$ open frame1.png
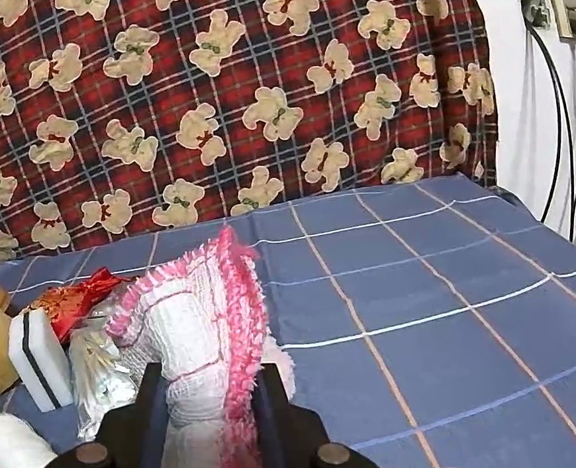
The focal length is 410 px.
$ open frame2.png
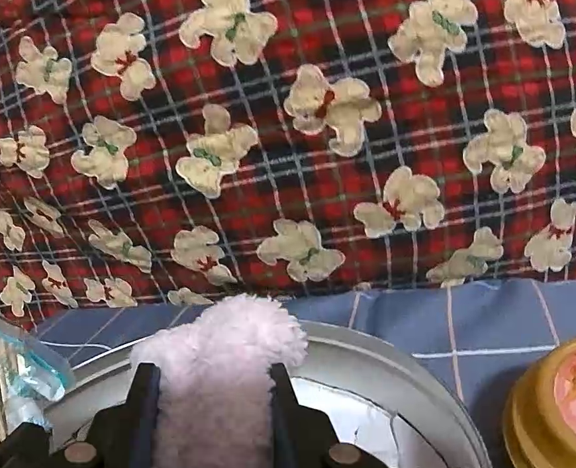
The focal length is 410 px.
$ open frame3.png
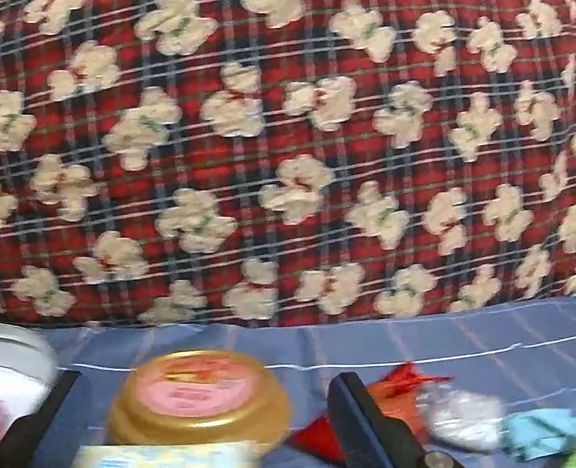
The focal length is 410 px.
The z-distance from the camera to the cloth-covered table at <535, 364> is 344 mm.
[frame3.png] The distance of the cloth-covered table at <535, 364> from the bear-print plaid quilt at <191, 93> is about 439 mm.
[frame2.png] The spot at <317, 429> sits 88 mm from the camera.
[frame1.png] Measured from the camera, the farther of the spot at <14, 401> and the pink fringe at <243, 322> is the spot at <14, 401>.
